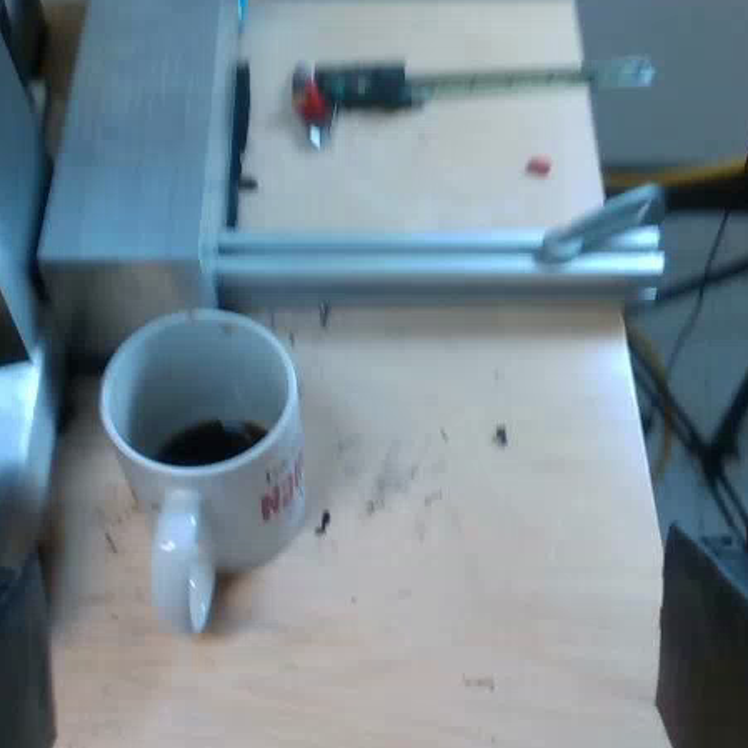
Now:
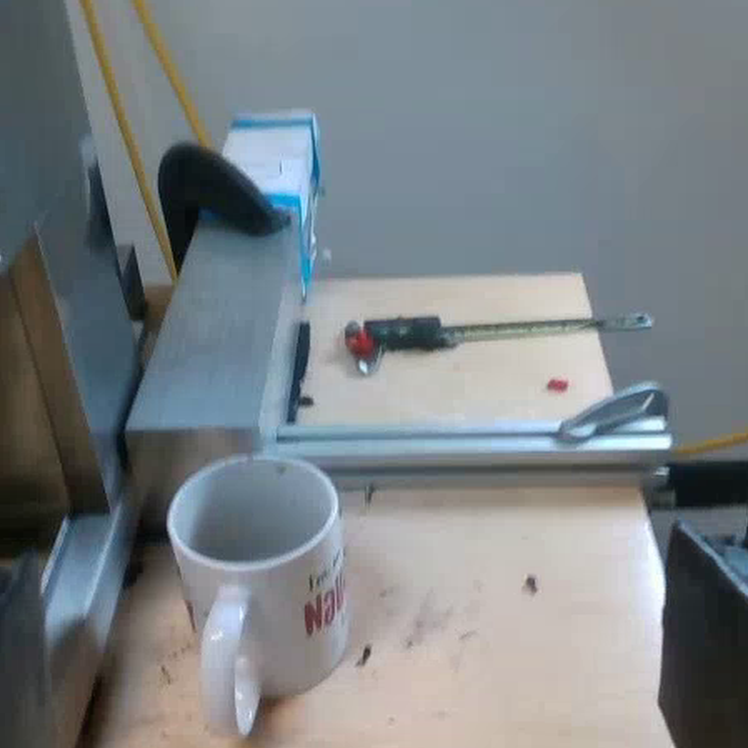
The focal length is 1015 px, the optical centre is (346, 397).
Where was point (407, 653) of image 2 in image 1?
[368, 520]
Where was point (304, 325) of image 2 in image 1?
[242, 71]
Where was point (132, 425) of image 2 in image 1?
[45, 254]
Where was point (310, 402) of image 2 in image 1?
[254, 185]
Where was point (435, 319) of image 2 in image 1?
[400, 70]
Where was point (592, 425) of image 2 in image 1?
[578, 242]
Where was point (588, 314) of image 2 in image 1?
[579, 61]
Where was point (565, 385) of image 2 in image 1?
[548, 167]
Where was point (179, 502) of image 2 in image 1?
[112, 382]
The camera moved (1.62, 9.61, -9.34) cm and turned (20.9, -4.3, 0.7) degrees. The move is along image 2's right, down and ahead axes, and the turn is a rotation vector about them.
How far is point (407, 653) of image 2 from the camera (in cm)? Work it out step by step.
Same point in image 1: (368, 520)
Lens distortion: small
Without the rotation = (368, 520) rotated by (-20.9, 4.3, -0.7) degrees = (457, 933)
Parallax in y = 933 - 653 = 280 px
Pixels from centre = 933 - 397 = 536 px
Depth = (focal length * move down - pixels from centre * move ahead) / parallax = (1015 * 9.61 - 536 * (-9.34)) / 280 = (9754.15 - (-5006.24)) / 280 = 14760.39 / 280 = 52.7 cm
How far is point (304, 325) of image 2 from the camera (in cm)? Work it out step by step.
Same point in image 1: (242, 71)
Lens distortion: small
Without the rotation = (242, 71) rotated by (-20.9, 4.3, -0.7) degrees = (321, 453)
Parallax in y = 453 - 325 = 128 px
Pixels from centre = 453 - 397 = 56 px
Depth = (focal length * move down - pixels from centre * move ahead) / parallax = (1015 * 9.61 - 56 * (-9.34)) / 128 = (9754.15 - (-523.04)) / 128 = 10277.19 / 128 = 80.3 cm
